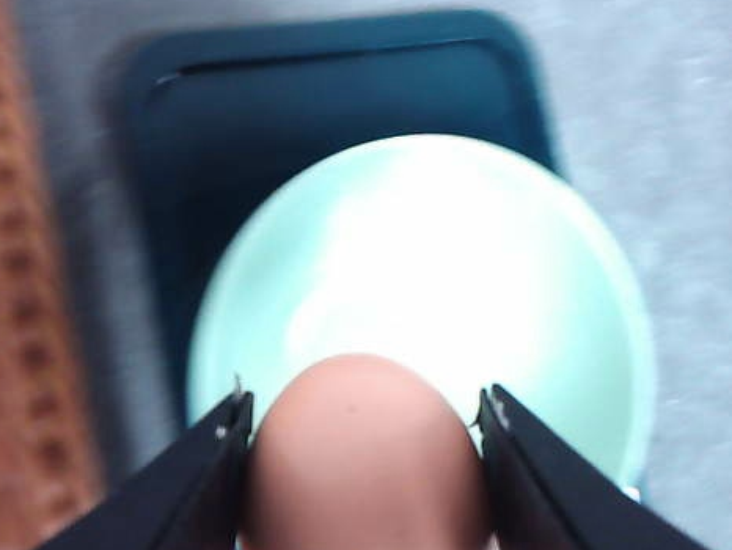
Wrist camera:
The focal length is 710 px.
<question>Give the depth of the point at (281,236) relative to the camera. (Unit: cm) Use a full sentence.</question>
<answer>In this image, the depth of the point at (281,236) is roughly 20.7 cm.</answer>
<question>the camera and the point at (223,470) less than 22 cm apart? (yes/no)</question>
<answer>Yes</answer>
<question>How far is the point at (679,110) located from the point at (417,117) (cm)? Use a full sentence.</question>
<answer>Going straight from the point at (679,110) to the point at (417,117) covers 13.1 cm.</answer>
